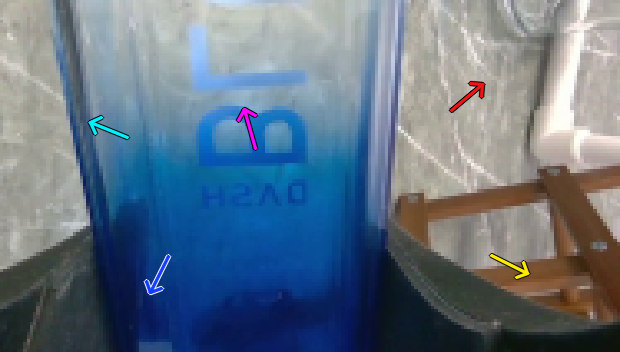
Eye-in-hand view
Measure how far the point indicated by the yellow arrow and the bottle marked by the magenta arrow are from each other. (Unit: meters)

0.276 m

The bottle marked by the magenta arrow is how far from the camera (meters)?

0.079 m

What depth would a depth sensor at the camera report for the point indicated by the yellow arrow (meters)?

0.310 m

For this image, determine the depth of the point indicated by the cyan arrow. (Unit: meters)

0.077 m

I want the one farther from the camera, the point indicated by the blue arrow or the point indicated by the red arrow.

the point indicated by the red arrow

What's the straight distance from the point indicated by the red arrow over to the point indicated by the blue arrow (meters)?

0.421 m

